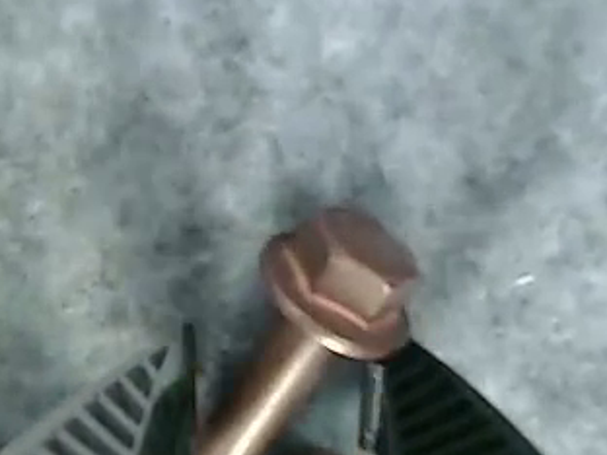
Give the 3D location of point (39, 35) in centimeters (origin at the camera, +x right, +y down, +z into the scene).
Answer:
(-3.4, -2.5, 11.3)

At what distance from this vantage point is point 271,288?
0.114 meters

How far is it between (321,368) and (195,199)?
0.029 metres

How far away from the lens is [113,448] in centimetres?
10.1

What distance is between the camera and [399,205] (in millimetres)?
119

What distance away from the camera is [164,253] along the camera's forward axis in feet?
0.409

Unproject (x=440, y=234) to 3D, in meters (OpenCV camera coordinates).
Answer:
(0.019, 0.001, 0.120)

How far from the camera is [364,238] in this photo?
113 mm

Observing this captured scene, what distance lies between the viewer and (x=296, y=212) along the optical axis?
120 mm

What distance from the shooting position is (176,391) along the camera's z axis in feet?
0.379

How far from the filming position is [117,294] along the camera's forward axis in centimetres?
12.8

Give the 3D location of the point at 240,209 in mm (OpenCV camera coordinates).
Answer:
(-9, -3, 121)

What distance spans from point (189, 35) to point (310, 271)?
3.4 centimetres

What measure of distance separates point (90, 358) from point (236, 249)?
0.030 meters

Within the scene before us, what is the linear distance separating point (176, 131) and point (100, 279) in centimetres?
2.6

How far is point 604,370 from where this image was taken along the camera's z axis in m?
0.129

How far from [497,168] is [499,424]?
0.034 metres

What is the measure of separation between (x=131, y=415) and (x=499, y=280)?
0.175 feet
